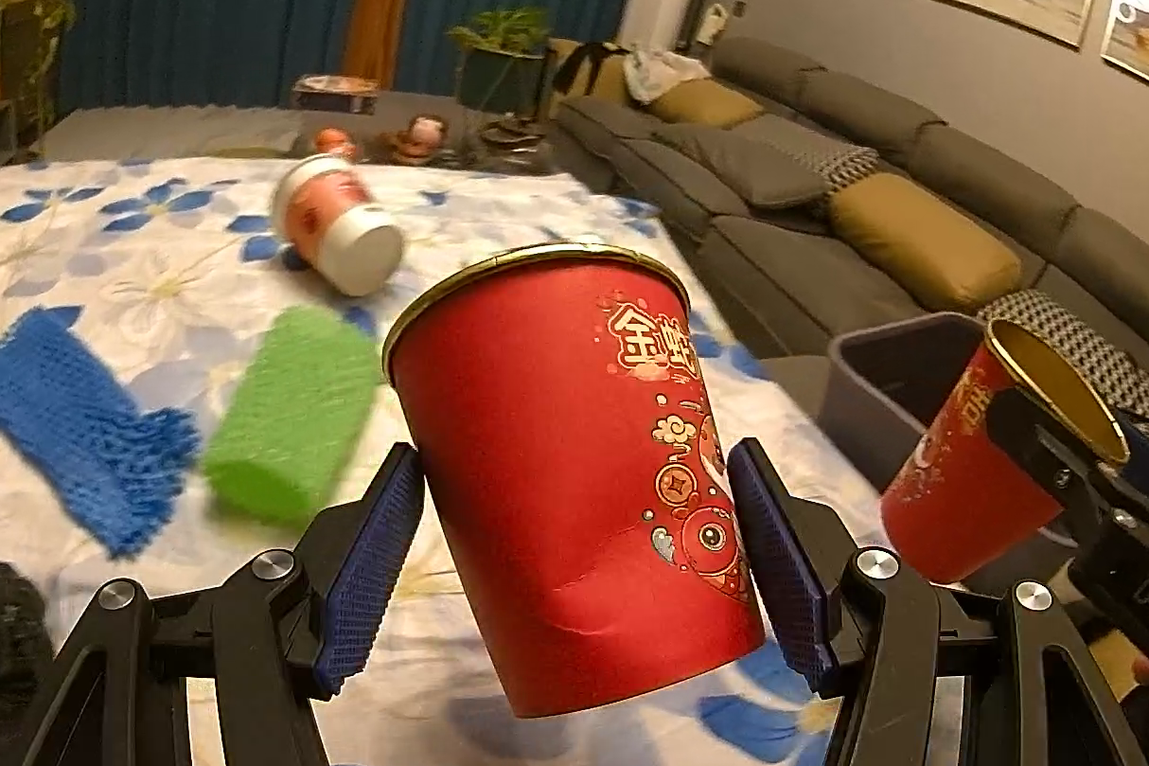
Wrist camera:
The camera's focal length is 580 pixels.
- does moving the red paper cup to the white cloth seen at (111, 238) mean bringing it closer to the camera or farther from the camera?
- farther
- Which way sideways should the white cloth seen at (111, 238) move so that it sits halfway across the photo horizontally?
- right
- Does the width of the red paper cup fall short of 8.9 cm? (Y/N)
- Y
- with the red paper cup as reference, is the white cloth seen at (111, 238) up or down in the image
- up
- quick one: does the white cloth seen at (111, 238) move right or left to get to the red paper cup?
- right
